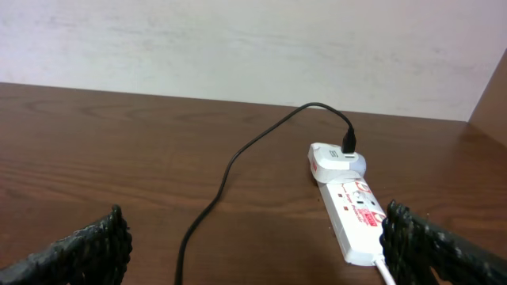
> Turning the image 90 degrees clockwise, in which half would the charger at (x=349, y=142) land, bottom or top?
bottom
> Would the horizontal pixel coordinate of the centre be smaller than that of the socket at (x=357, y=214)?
yes
